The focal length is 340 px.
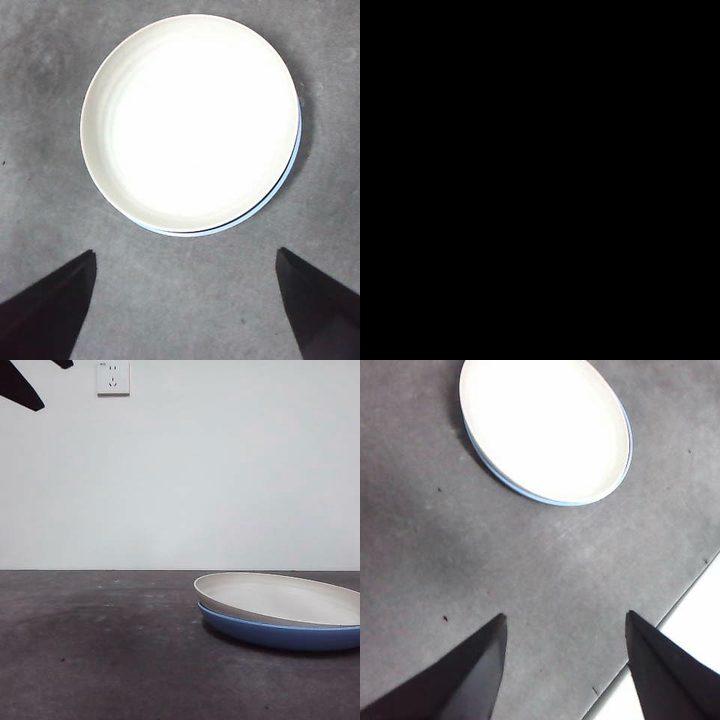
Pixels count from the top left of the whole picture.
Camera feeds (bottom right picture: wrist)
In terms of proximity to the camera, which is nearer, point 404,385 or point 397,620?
point 397,620

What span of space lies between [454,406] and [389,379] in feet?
0.216

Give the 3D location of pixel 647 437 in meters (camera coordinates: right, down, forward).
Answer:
(0.147, -0.141, 0.458)

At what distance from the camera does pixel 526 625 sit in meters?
0.330

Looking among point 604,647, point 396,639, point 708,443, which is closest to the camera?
point 396,639

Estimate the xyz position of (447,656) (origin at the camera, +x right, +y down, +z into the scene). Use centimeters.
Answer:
(-2.4, 3.1, 9.3)

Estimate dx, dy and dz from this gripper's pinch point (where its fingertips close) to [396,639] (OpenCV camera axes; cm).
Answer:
(-12.8, 5.2, 17.0)

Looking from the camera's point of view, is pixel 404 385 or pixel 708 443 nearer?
pixel 404 385

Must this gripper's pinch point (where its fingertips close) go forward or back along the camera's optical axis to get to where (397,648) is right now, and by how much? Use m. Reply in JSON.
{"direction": "forward", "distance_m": 0.168}

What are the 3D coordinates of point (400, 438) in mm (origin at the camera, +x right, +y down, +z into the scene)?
(-134, -98, 343)

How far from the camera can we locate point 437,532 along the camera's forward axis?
0.327 m

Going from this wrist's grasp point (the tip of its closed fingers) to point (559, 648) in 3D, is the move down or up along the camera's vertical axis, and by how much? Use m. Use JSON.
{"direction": "down", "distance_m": 0.077}

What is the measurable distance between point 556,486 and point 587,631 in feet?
0.524

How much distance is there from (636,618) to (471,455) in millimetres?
296

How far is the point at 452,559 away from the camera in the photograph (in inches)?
12.80

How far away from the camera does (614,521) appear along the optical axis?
1.315 ft

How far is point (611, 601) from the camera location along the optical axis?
0.368 meters

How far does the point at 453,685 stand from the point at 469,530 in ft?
0.877

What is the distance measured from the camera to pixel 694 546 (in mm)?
429

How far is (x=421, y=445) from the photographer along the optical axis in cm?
34.8

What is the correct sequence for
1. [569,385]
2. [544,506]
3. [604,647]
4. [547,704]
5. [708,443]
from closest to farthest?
[547,704]
[604,647]
[544,506]
[569,385]
[708,443]

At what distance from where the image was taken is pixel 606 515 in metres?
0.399

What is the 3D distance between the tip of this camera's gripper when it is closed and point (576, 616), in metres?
0.234

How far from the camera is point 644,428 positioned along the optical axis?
18.16 inches

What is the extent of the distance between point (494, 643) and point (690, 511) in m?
0.410

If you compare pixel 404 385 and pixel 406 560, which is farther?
pixel 404 385

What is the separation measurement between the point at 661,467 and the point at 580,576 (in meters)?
0.202
